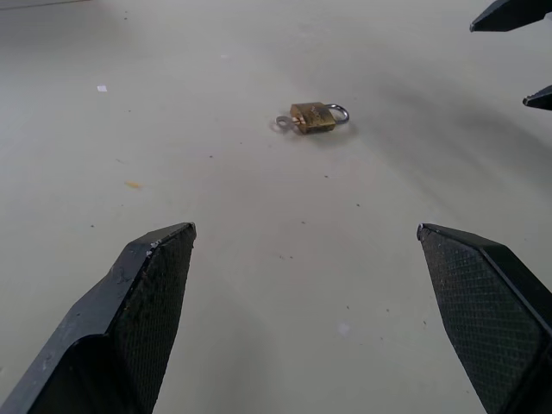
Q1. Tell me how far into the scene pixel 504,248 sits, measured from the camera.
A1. 7.4 centimeters

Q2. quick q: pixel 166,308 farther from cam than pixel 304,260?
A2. No

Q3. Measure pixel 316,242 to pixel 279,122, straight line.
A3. 8.9 centimeters

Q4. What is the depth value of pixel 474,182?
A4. 23.1 centimeters

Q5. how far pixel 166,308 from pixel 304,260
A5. 9.1 centimeters

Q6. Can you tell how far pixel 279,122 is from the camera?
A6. 21.7 centimeters

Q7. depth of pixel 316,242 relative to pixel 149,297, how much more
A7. 9.9 centimeters

